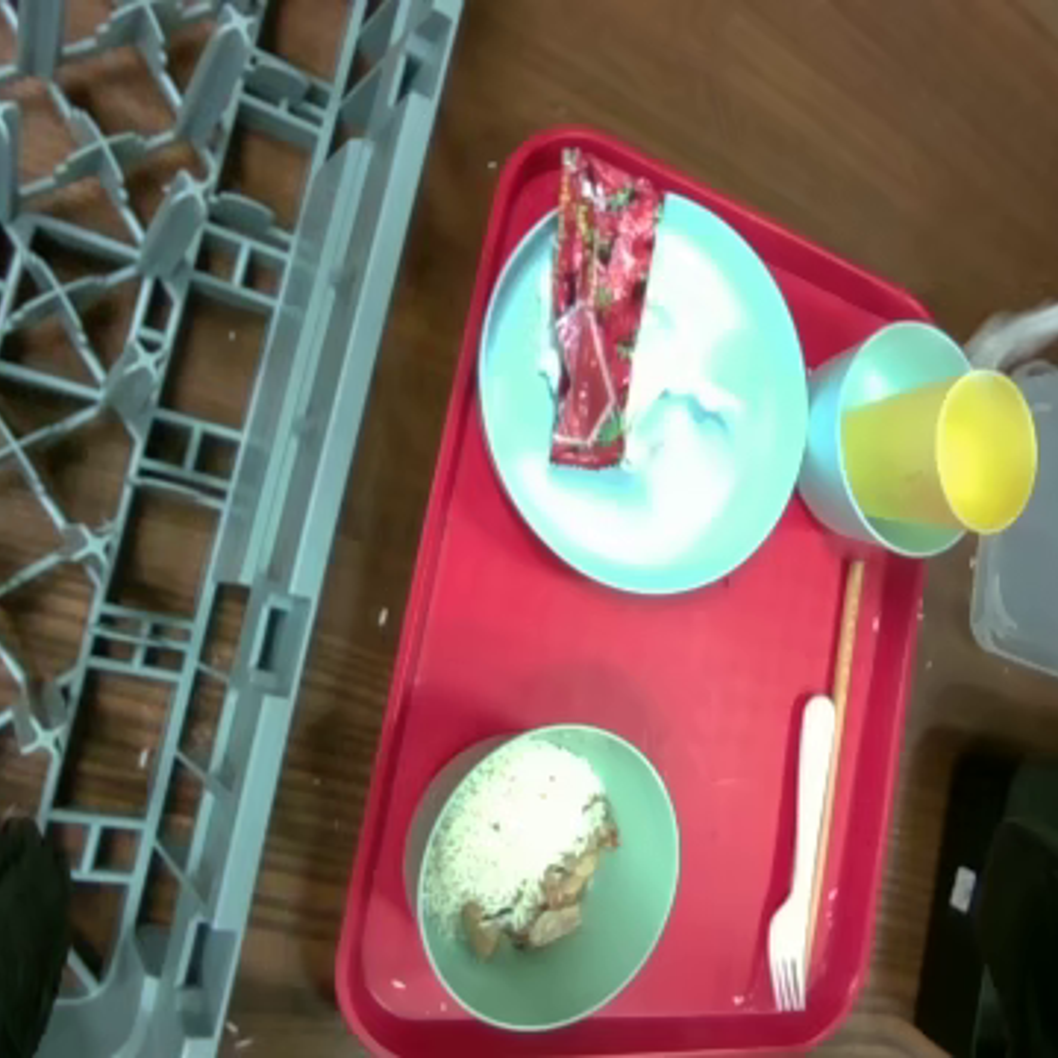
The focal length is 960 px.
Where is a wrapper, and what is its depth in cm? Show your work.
Pixel: (601, 310)
Opposite edges: (587, 468), (611, 166)
Size in the image = √((611 - 587)² + (468 - 166)²) = 303 px
Physical size ≈ 13.3 cm
Distance from the camera = focal length · physical size / size in the image = 960 · 13.3 / 303 = 42.1 cm
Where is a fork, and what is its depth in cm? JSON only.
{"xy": [800, 853], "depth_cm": 49.6}
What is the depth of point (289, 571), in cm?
28.2
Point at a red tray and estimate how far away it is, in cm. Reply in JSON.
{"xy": [462, 677], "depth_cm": 41.1}
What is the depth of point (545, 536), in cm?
41.5
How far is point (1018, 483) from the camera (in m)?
0.456
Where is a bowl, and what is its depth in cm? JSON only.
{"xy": [542, 883], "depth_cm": 41.3}
